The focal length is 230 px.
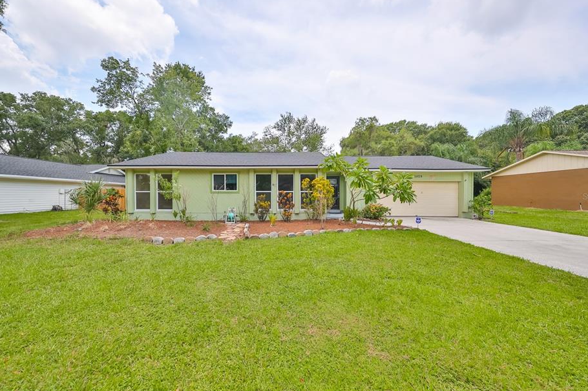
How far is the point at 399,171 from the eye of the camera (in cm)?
1064

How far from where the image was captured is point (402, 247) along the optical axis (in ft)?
17.3

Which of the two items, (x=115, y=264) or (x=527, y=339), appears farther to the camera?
(x=115, y=264)

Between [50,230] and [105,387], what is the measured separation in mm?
7729

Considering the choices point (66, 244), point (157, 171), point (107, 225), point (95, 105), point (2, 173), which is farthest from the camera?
point (95, 105)

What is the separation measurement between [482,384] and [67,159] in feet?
121

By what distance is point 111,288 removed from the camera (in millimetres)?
3174

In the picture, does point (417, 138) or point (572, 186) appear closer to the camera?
point (572, 186)

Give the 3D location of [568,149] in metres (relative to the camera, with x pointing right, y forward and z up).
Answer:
(21.68, 18.60, 3.66)

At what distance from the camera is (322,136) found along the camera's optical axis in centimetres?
2655

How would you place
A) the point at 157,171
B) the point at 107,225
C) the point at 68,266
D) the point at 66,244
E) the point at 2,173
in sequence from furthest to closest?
the point at 2,173, the point at 157,171, the point at 107,225, the point at 66,244, the point at 68,266

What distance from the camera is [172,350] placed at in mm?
2130

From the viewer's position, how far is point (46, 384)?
173 cm

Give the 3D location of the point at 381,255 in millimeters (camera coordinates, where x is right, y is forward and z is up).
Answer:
(1755, 4647, -1214)

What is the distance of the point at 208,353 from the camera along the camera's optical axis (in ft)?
6.89

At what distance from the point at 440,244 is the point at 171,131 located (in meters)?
20.9

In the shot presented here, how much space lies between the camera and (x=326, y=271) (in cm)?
388

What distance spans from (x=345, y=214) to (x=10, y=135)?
34404mm

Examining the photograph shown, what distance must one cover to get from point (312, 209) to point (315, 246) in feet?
12.2

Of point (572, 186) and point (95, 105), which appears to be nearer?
point (572, 186)

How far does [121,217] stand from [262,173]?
5.46 m

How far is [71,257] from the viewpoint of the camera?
172 inches

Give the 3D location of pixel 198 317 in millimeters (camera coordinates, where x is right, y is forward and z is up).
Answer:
(-1116, 2621, -1410)
